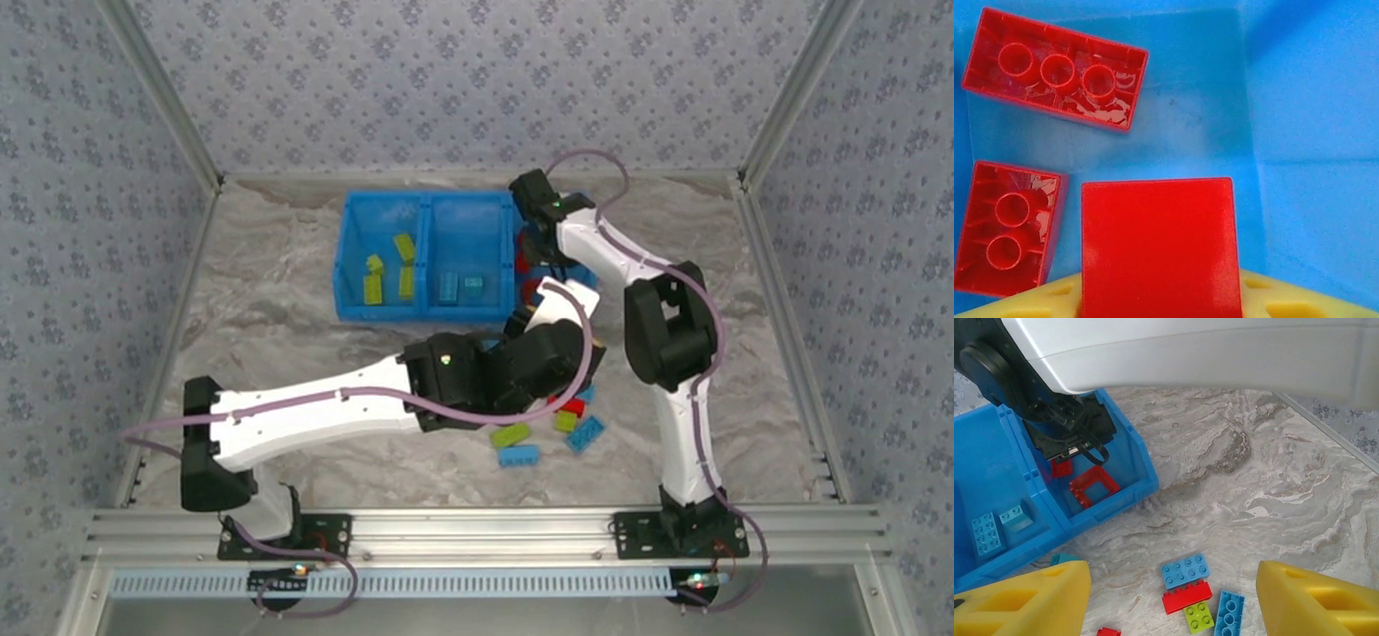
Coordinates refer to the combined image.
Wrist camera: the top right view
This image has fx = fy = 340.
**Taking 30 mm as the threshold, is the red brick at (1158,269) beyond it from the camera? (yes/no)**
yes

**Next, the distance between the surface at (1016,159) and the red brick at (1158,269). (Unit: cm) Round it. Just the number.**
10

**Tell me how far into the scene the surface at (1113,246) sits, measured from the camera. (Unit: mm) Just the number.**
67

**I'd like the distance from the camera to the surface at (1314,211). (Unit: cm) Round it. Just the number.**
12

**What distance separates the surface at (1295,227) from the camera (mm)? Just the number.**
136

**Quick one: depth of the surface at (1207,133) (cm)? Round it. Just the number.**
16

